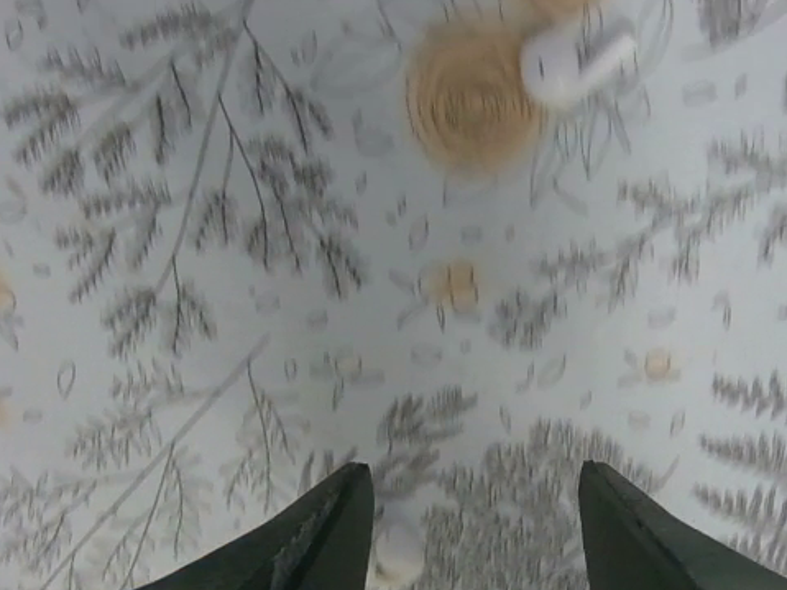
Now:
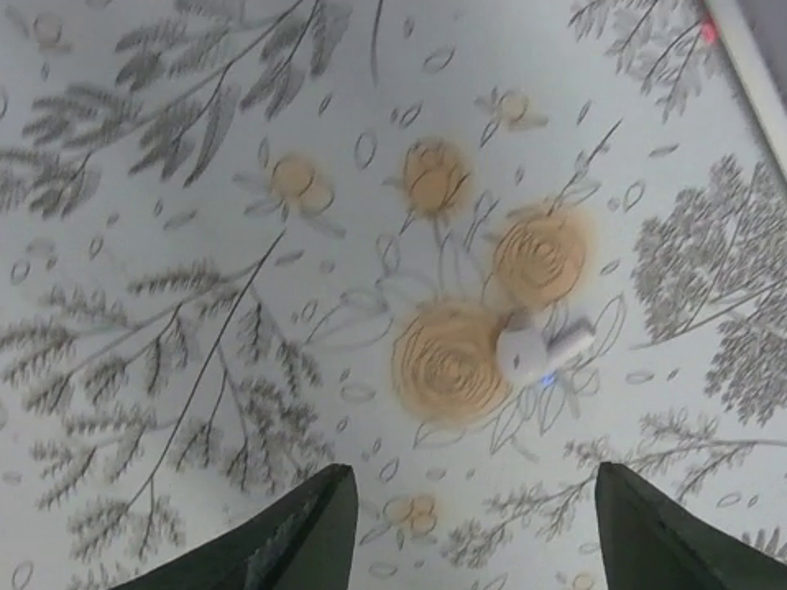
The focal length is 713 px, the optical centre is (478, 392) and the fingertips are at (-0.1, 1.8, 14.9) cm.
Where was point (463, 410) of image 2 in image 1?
[493, 152]
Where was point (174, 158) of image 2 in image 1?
out of view
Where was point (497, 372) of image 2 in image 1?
[526, 101]
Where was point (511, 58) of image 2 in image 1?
out of view
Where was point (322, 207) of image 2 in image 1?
out of view
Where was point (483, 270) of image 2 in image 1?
out of view
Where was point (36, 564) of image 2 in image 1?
[77, 365]
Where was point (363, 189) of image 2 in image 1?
out of view
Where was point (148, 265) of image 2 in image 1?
[136, 11]
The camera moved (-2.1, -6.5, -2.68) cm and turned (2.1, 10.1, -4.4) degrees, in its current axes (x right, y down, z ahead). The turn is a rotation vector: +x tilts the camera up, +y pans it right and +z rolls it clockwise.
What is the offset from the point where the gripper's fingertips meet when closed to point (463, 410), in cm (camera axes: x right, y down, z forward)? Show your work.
In image 1: (493, 152)
Lens distortion: small
Without the rotation = (493, 152) rotated by (-2.1, -10.1, 4.4) degrees = (385, 176)
Disparity in y = 176 - 410 = -234 px
Pixels from centre = 176 - 392 = -216 px
Depth = (focal length * move down - pixels from centre * move ahead) / disparity = (713 * (-6.5) - (-216) * (-2.68)) / (-234) = (-4634.5 - 578.88) / (-234) = -5213.38 / (-234) = 22.3 cm
Right of the camera = (x - centre x) * depth / focal length = (463 - 478) * 22.3 / 713 = -0.5 cm
Down from the camera = (y - centre y) * depth / focal length = (410 - 392) * 22.3 / 713 = 0.6 cm
From the fingertips = (right, down, depth) - fingertips = (-0.5, 0.6, 22.3) - (-0.1, 1.8, 14.9) = (-0.4, -1.2, 7.4) cm
Between the fingers? no
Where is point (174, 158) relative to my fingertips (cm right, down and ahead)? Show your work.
In image 1: out of view, so can't triangulate
Depth by eye: about 18.9 cm
Right of the camera = (x - centre x) * depth / focal length = (174 - 478) * 18.9 / 713 = -8.1 cm
Down from the camera = (y - centre y) * depth / focal length = (158 - 392) * 18.9 / 713 = -6.2 cm
From the fingertips = (right, down, depth) - fingertips = (-8.1, -6.2, 18.9) - (-0.1, 1.8, 14.9) = (-8.0, -8.0, 4.0) cm
Between the fingers? no
